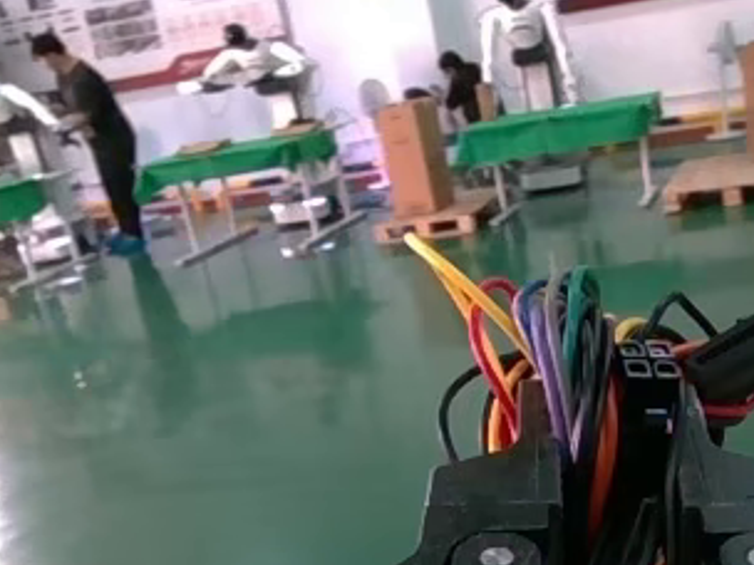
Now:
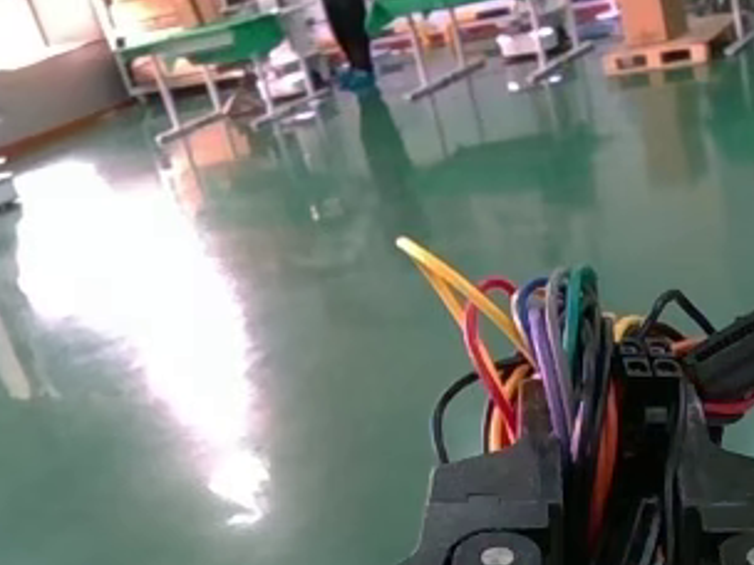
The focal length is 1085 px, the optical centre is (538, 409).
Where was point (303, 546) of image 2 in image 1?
out of view
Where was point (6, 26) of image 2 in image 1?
out of view
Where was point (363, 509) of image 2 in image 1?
out of view
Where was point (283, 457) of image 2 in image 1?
out of view
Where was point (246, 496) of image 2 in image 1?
out of view
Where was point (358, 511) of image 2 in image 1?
out of view
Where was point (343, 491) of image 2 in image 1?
out of view
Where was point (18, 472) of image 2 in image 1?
out of view
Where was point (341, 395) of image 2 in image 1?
out of view
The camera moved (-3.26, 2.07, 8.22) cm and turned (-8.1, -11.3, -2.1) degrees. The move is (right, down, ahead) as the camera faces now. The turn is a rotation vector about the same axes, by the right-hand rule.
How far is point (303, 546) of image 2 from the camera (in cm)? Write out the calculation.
Same point in image 1: out of view, so can't triangulate
Estimated depth ≈ 252.8 cm
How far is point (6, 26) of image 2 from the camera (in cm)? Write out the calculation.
Same point in image 1: out of view, so can't triangulate
Estimated depth ≈ 944.6 cm
